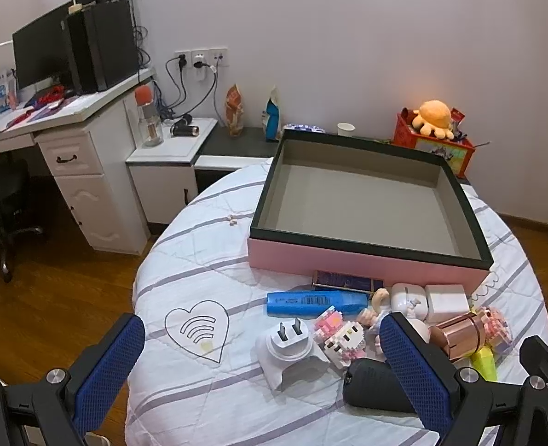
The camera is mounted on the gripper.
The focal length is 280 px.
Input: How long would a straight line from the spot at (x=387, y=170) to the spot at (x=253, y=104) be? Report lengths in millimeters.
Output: I get 940mm.
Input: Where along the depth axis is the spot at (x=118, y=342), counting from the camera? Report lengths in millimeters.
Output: It's 81mm away.
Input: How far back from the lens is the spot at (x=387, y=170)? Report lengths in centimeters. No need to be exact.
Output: About 45cm from the camera.
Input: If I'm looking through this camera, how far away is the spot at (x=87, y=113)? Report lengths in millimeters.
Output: Around 750mm.
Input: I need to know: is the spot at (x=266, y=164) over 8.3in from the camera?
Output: Yes
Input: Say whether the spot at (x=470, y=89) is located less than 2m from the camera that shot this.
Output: Yes
